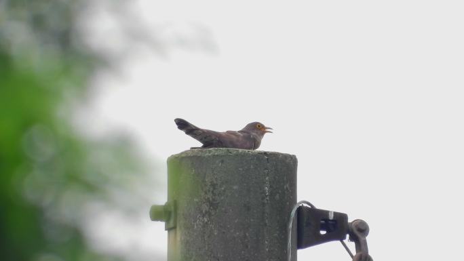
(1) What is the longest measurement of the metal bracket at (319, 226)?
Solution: 0.3ft
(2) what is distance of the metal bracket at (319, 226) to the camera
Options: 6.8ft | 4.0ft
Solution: 6.8ft
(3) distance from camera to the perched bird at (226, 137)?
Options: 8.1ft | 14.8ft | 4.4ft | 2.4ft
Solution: 8.1ft
